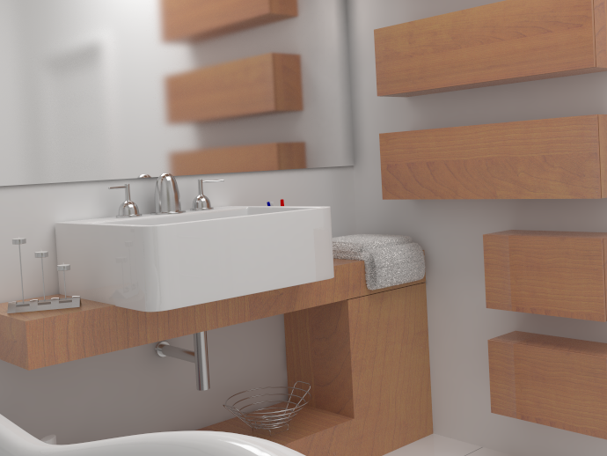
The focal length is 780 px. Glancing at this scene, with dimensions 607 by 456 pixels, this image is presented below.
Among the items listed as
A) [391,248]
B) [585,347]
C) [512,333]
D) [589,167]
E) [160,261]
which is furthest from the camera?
[391,248]

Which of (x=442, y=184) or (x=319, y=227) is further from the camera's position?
(x=442, y=184)

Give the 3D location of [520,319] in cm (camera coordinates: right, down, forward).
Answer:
(75, 32, 267)

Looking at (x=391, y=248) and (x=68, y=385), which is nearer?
(x=68, y=385)

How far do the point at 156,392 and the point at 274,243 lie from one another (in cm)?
75

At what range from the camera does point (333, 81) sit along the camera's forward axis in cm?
311

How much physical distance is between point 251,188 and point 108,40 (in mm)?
734

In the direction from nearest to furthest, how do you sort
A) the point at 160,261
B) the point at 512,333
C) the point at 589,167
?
the point at 160,261 < the point at 589,167 < the point at 512,333

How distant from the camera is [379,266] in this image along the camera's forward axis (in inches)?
108

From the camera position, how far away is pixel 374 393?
110 inches

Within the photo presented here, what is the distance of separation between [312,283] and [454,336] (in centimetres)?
65

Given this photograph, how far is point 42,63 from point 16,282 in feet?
2.12

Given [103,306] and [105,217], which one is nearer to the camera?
[103,306]

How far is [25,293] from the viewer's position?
233cm

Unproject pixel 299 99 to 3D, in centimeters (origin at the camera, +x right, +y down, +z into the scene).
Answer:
(-2, -49, 299)

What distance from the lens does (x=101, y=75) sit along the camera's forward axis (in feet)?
8.05

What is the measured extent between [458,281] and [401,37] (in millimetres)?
907

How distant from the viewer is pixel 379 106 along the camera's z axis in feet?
10.0

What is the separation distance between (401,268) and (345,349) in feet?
1.17

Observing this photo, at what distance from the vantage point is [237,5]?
2.79m

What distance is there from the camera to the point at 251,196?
2.86 meters

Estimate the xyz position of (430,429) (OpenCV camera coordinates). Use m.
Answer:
(0.49, 0.77, 3.01)

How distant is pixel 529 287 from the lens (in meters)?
2.44
